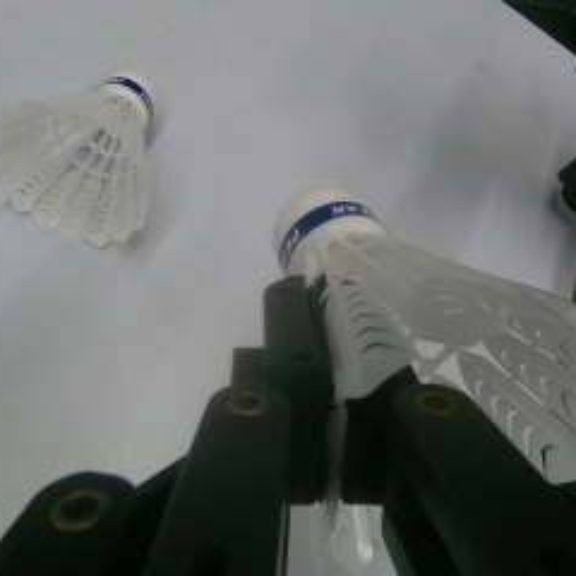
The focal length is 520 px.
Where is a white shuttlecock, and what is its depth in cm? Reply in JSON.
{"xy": [68, 138], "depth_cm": 23.9}
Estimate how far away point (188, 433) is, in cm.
20.6
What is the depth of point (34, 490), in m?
0.18
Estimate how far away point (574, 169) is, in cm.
19.2
